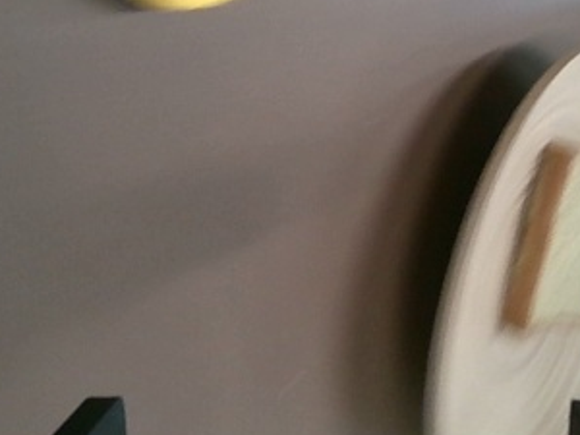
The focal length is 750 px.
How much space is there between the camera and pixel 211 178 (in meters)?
0.267

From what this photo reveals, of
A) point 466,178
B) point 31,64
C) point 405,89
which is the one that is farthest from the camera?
point 466,178

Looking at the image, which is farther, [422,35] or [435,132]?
[435,132]

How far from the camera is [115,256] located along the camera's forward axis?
0.804ft

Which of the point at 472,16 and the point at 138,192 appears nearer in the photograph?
the point at 138,192

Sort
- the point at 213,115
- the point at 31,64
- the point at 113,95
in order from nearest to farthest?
the point at 31,64
the point at 113,95
the point at 213,115

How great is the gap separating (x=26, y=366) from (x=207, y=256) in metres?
0.070

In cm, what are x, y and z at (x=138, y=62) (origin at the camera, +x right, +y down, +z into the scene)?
(-4.6, -4.7, 23.4)

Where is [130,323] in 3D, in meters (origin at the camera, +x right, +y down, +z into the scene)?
(-0.051, 0.034, 0.256)

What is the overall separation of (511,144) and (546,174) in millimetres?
80

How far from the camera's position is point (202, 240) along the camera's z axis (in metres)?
0.271

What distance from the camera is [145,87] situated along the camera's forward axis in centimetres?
23.8

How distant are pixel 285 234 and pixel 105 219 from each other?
0.276 feet

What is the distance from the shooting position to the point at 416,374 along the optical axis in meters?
0.410

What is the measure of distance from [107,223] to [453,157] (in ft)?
0.689

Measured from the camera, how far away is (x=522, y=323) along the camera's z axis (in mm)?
464

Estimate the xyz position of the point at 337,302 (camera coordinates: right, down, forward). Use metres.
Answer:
(0.022, 0.038, 0.339)

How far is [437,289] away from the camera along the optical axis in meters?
0.409

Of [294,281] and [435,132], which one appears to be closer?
[294,281]

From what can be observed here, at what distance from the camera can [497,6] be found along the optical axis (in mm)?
391

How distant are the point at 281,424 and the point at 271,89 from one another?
0.472 ft

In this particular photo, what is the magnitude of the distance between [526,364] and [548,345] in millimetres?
37

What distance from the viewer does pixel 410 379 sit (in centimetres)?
40.7
